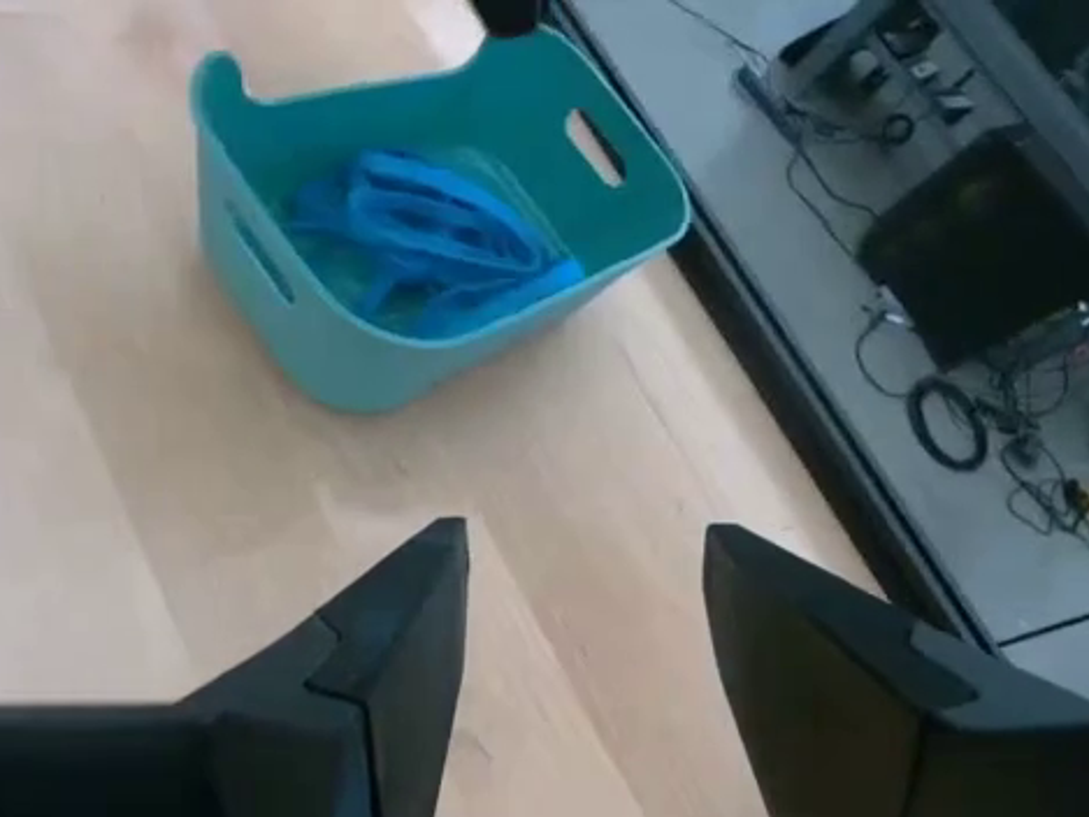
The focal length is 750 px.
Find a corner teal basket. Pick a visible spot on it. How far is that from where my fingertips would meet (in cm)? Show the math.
Where the fingertips would meet: pixel (594, 548), depth ≈ 10.9 cm
Corner teal basket: pixel (477, 117), depth ≈ 29.7 cm
Forward = object depth - fingertip depth = 29.7 - 10.9 = 18.8 cm
Right of the fingertips ≈ -2.8 cm
Down from the fingertips ≈ -13.9 cm
Distance = √(forward² + right² + down²) = √(18.8² + (-2.8)² + (-13.9)²) = 23.5 cm
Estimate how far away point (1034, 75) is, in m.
2.004
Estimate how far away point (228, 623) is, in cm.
19.2
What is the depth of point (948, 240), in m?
2.104
